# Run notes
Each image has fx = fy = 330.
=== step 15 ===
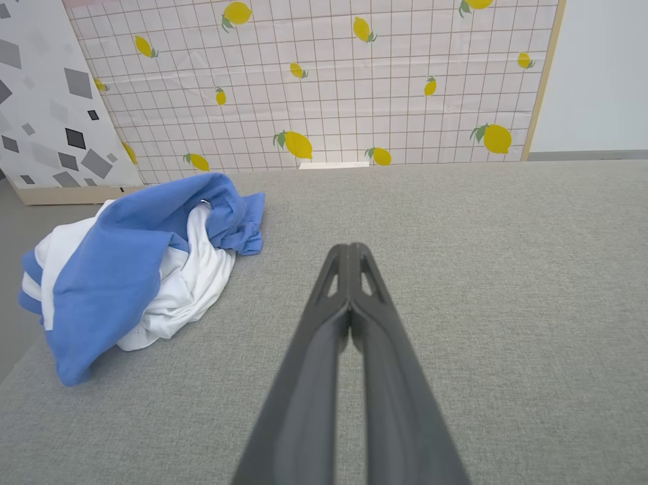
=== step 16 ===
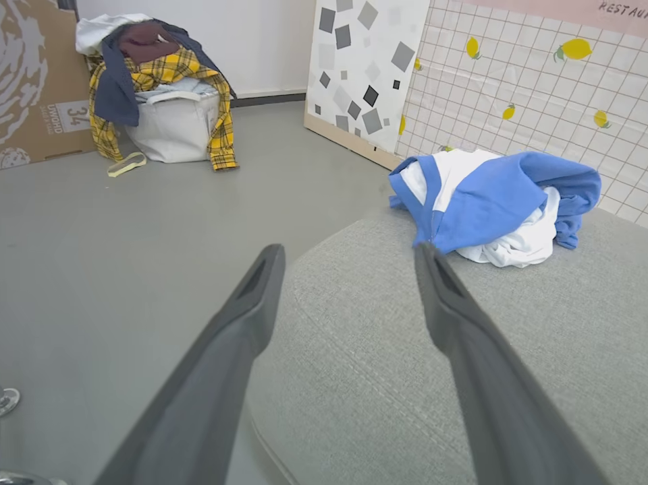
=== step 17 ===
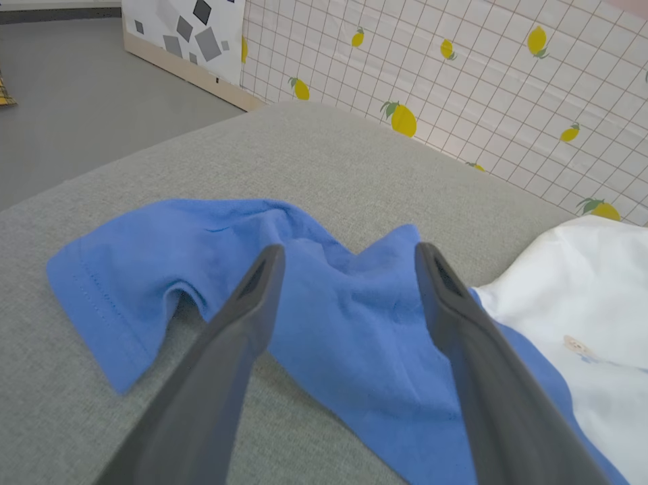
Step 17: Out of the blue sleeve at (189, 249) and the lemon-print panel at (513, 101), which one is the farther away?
The lemon-print panel is further.
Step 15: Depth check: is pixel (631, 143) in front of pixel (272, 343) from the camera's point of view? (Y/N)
N
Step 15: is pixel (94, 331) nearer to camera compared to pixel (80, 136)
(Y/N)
Y
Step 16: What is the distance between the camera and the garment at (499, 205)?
Roughly 31.6 centimetres from the viewpoint.
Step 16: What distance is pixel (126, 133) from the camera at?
That's 127.8 centimetres.
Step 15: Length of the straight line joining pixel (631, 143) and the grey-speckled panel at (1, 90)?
About 206.8 centimetres.
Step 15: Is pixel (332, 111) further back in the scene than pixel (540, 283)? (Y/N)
Y
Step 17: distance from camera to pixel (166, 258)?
18.5 centimetres, roughly.
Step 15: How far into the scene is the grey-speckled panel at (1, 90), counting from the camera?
About 98.7 centimetres from the camera.
